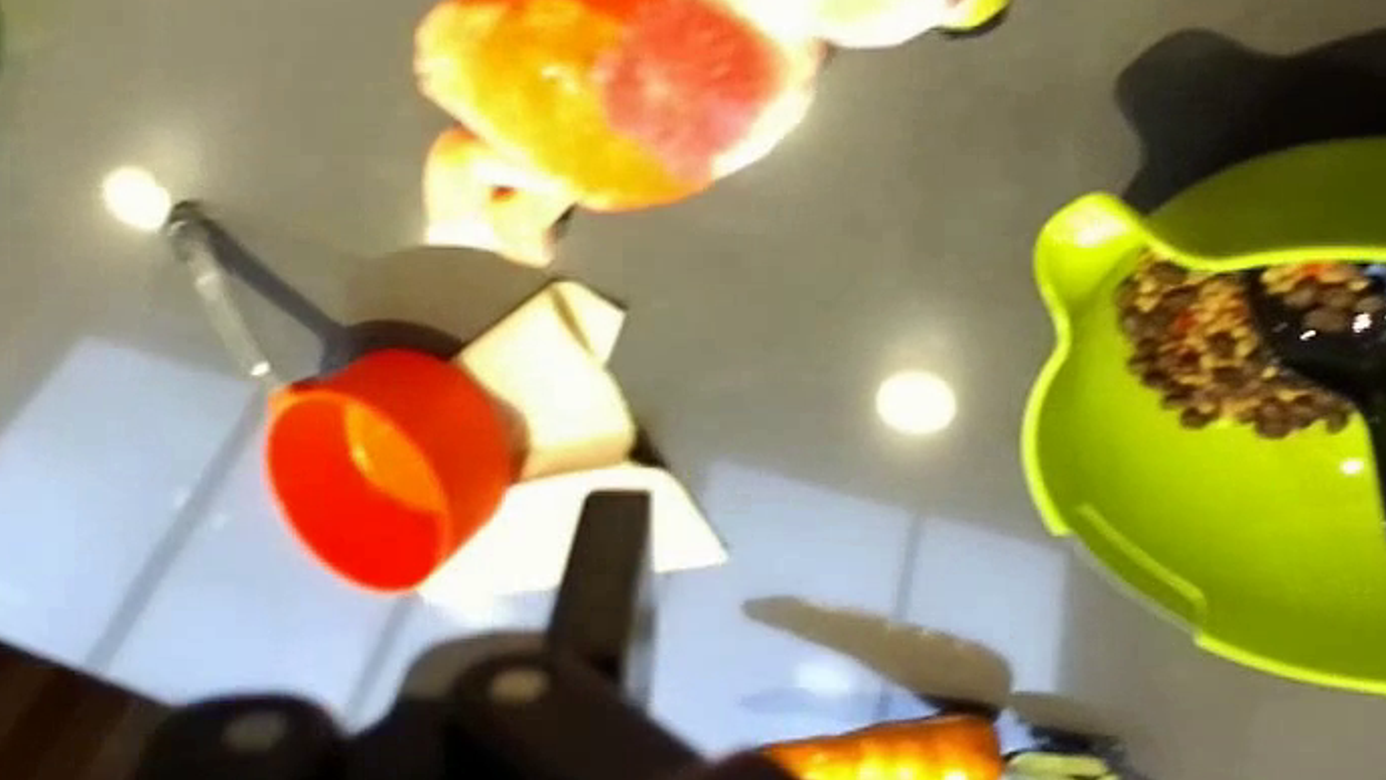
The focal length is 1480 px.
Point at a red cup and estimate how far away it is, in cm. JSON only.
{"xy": [385, 434], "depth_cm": 57.3}
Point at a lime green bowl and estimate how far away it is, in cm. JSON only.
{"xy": [1227, 514], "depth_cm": 49.1}
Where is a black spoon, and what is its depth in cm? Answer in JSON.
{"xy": [1352, 353], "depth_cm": 44.5}
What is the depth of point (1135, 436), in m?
0.481
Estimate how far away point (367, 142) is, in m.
0.507
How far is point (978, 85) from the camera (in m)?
0.446
